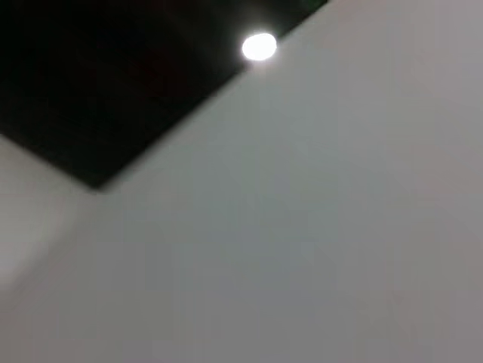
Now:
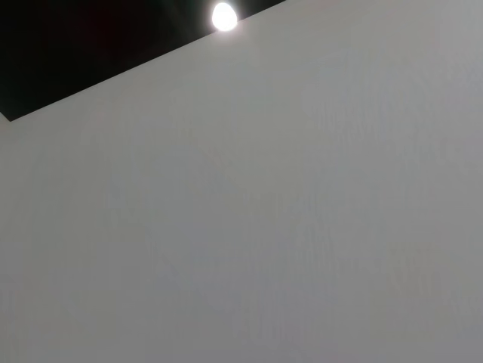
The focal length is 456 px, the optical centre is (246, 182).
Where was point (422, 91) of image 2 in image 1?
out of view
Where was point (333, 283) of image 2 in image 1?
out of view
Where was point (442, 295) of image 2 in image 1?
out of view
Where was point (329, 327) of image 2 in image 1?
out of view
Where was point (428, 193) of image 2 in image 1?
out of view
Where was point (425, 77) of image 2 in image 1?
out of view
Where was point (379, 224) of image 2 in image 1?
out of view
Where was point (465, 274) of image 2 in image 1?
out of view
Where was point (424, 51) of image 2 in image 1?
out of view
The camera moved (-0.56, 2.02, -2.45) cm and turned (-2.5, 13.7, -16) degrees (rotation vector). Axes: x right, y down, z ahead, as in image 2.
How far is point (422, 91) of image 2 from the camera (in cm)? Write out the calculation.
Match in image 1: out of view, so can't triangulate
Estimated depth ~ 65.1 cm
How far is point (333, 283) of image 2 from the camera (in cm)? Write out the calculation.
Match in image 1: out of view, so can't triangulate
Estimated depth ~ 50.4 cm
